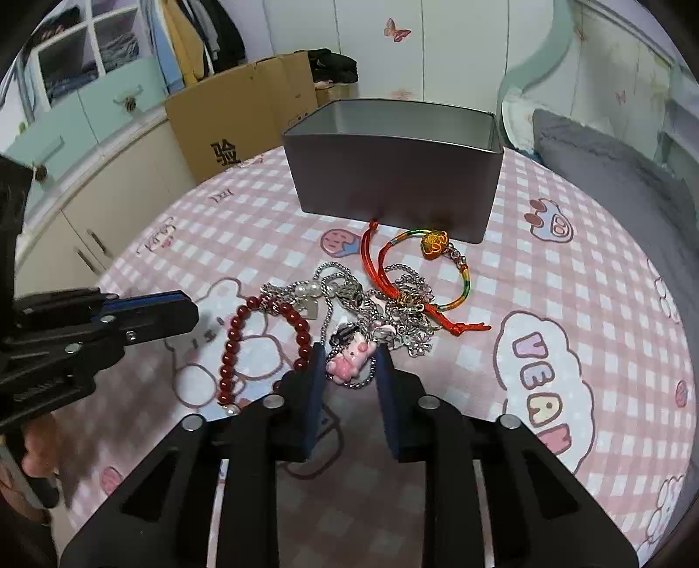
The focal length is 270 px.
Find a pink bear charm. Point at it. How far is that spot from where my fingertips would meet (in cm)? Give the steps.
Where the fingertips would meet: pixel (350, 358), depth ≈ 12.9 cm
Pink bear charm: pixel (345, 365), depth ≈ 12.1 cm
Ahead = object depth − fingertip depth = 12.1 − 12.9 = -0.8 cm
Right of the fingertips ≈ -0.2 cm
Down from the fingertips ≈ 0.1 cm
Total distance = √(ahead² + right² + down²) = √((-0.8)² + (-0.2)² + 0.1²) = 0.8 cm
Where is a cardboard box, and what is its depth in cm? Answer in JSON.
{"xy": [231, 117], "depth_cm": 63.8}
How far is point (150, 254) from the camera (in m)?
0.206
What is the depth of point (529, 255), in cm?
15.4
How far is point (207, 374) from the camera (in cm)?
12.9
